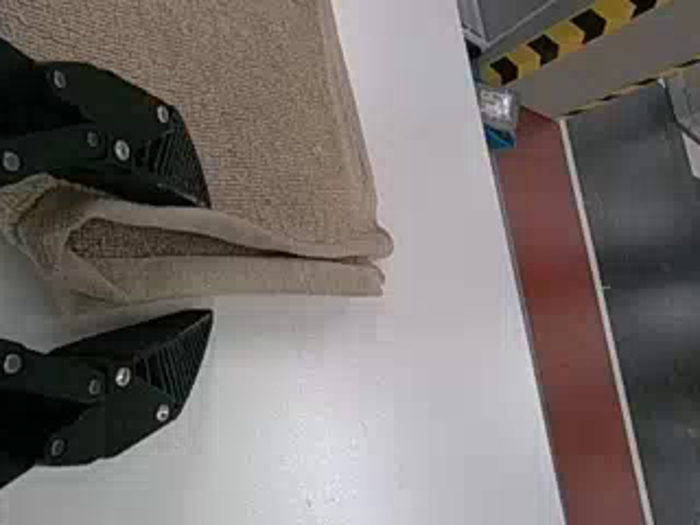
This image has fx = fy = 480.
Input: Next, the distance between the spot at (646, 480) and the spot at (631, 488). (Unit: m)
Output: 0.22
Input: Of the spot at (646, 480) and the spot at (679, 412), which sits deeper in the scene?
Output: spot at (679, 412)
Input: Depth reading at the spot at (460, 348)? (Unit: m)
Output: 0.32
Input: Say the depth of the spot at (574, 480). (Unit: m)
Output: 2.15
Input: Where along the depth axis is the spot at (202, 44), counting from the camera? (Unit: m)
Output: 0.23
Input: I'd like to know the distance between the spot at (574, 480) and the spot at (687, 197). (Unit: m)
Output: 4.05
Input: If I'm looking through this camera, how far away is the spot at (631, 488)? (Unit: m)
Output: 2.43
